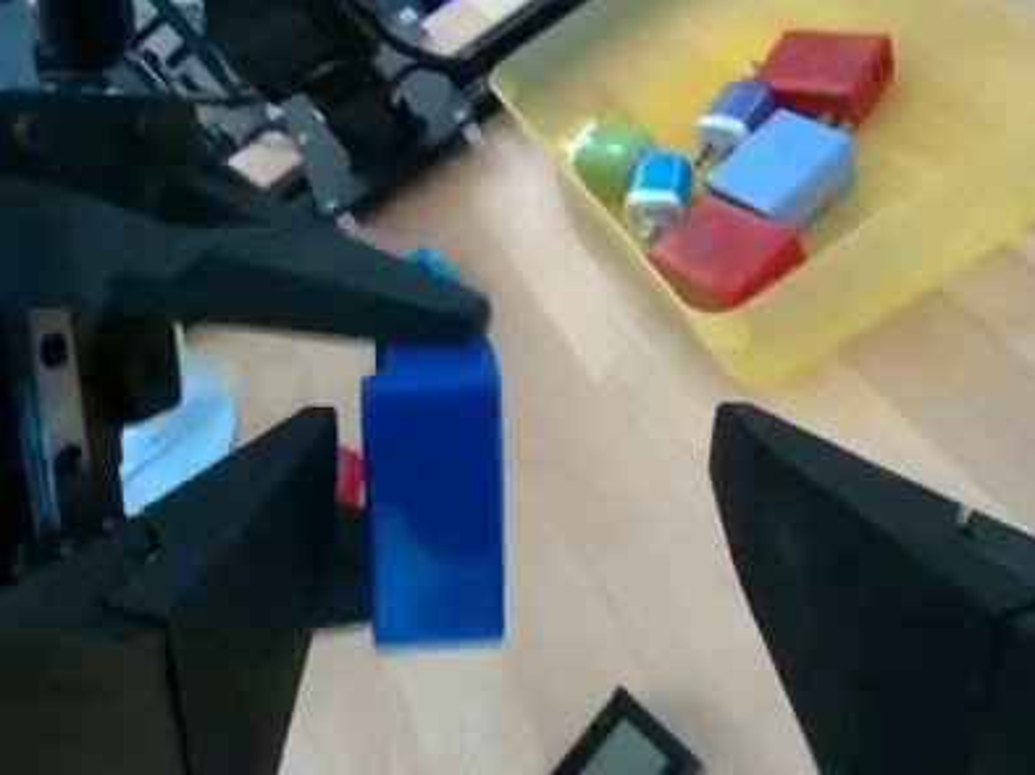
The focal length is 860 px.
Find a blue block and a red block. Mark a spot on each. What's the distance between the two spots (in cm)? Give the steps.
Blue block: at (789, 169), depth: about 40.1 cm
Red block: at (726, 250), depth: about 39.0 cm
Gap across the image: about 5.1 cm
Depth gap = 40.1 - 39.0 = 1.1 cm
Distance = sqrt(gap across the image^2 + depth gap^2) = sqrt(5.1^2 + 1.1^2) = 5.2 cm
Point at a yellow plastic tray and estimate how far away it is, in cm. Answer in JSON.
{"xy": [644, 80], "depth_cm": 54.1}
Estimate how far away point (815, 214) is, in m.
0.413
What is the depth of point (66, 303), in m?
0.121
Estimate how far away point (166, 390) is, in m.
0.183
